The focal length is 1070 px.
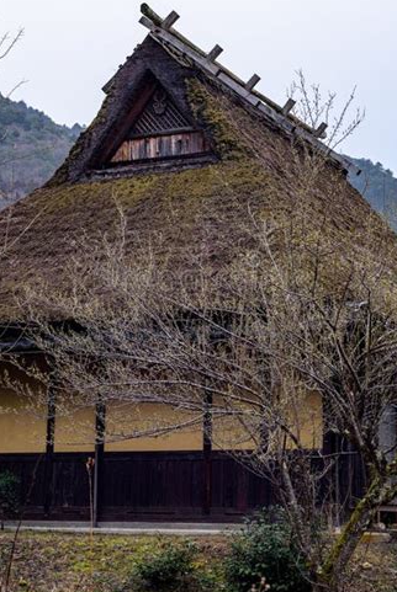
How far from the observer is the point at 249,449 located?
13742mm

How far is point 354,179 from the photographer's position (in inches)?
1350

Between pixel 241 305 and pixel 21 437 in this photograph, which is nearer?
pixel 241 305

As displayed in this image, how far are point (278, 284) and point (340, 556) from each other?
2720mm

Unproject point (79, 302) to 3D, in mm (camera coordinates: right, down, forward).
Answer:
(-1603, 82, 14397)

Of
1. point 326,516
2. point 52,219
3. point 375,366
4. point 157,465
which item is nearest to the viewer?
point 375,366

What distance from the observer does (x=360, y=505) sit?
412 inches

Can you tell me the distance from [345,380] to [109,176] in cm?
1022

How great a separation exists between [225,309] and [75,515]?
5.11m

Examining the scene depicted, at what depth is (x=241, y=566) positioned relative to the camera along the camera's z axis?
11186 mm

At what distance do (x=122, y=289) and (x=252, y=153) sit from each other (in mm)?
5536

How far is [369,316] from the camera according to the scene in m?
9.94

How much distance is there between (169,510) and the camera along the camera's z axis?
1477 cm

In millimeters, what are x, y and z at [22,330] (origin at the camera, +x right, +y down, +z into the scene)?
(-2392, 469, 14562)

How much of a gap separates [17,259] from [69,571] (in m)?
6.32

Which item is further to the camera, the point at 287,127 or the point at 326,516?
the point at 287,127

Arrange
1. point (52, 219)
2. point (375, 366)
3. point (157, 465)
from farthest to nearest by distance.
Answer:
point (52, 219), point (157, 465), point (375, 366)

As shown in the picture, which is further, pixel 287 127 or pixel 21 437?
pixel 287 127

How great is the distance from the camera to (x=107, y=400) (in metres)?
13.7

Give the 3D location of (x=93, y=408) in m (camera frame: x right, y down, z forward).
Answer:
(-1.50, 1.60, 15.25)

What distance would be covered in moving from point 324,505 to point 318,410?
112cm

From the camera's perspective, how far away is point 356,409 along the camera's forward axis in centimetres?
1028

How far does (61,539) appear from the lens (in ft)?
45.7
